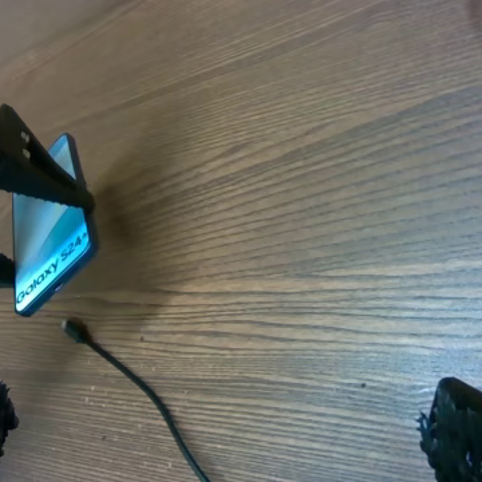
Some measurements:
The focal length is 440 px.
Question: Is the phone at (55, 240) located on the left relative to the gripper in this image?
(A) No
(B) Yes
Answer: B

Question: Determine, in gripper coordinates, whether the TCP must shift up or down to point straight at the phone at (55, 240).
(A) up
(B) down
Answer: B

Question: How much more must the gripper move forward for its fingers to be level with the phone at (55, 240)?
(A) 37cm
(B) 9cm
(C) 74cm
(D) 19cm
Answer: D

